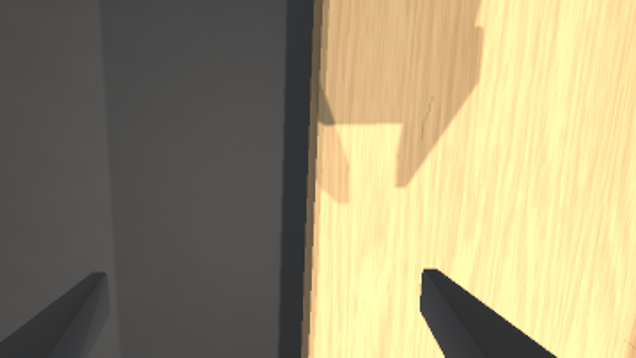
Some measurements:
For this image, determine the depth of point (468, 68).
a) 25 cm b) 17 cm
b
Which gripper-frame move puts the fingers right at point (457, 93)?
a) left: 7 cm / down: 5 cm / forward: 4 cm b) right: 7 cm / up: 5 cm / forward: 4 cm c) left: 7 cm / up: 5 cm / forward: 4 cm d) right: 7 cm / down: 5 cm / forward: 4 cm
b
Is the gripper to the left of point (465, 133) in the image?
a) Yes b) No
a
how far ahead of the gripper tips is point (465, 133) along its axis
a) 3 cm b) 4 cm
b
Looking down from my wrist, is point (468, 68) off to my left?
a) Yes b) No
b
